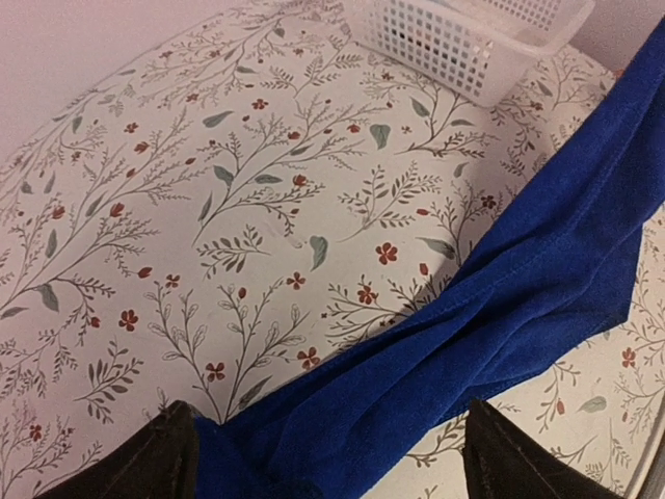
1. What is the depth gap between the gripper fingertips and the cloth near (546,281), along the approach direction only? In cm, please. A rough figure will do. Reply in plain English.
14 cm or so.
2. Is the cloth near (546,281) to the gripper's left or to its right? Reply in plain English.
Hmm, right.
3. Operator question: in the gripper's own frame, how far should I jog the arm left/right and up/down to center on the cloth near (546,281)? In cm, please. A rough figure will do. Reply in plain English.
You'd move 16 cm right and 4 cm down.
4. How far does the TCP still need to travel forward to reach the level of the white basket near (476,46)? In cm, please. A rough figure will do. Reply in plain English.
That'd be 25 cm.
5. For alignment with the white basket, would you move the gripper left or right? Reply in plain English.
Confirmed: right.
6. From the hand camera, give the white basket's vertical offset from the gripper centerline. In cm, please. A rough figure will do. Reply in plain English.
Nudge it 13 cm up.
